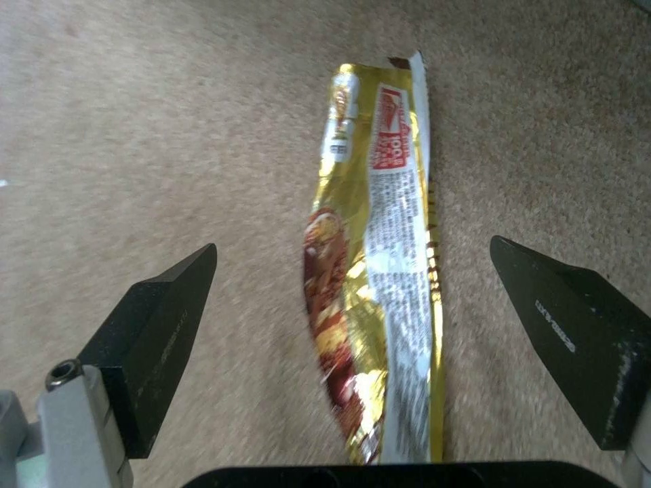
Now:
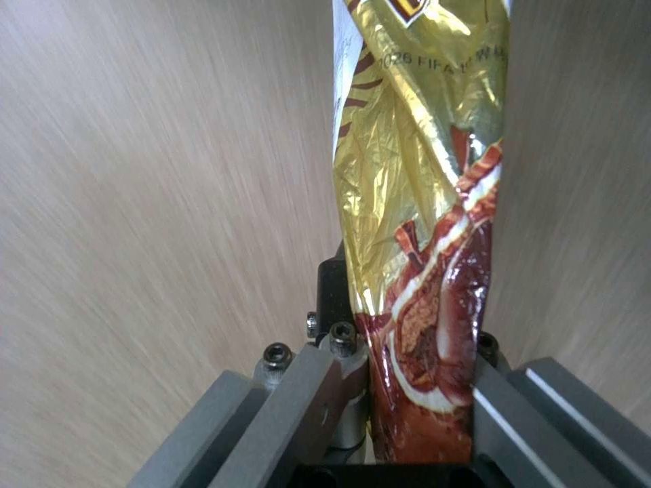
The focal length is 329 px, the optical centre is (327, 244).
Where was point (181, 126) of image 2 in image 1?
[242, 152]
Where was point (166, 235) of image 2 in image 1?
[234, 243]
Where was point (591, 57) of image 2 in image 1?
[589, 99]
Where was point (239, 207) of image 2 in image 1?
[293, 221]
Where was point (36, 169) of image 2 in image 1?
[122, 186]
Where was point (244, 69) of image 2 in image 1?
[294, 103]
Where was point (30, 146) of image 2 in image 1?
[115, 167]
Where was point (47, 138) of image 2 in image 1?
[129, 160]
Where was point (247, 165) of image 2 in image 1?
[299, 186]
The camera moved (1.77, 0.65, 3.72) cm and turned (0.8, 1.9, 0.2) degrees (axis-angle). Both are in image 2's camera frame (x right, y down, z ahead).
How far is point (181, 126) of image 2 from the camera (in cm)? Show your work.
Same point in image 1: (242, 152)
Lens distortion: small, but non-square pixels can throw off triangulation
Depth by eye ≈ 18.8 cm
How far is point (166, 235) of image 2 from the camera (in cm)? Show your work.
Same point in image 1: (234, 243)
Lens distortion: small
Without the rotation = (234, 243) rotated by (-0.8, -1.9, -0.2) degrees = (222, 248)
Parallax in x = 222 - 166 = 56 px
Pixels from centre = 222 - 327 = -105 px
Depth = (focal length * move right - pixels from centre * move ahead) / parallax = (329 * 1.77 - (-105) * 3.72) / 56 = (582.33 - (-390.6)) / 56 = 972.93 / 56 = 17.4 cm
